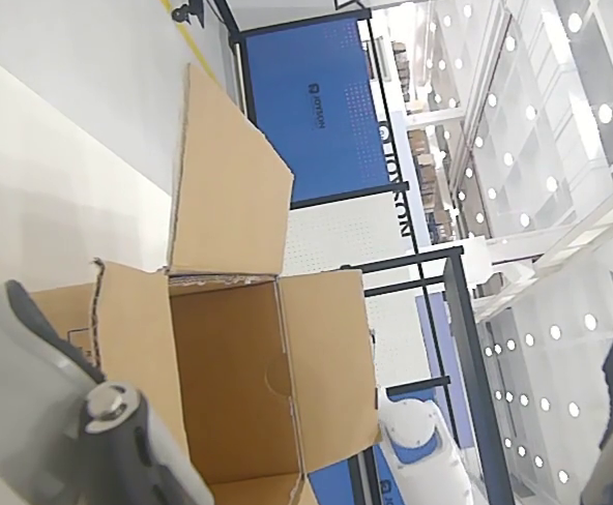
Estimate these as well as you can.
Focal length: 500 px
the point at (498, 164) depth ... 223.4 in
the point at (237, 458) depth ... 22.2 in
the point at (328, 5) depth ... 145.1 in
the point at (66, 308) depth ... 12.0 in
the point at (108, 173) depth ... 22.7 in
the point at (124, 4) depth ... 89.7 in
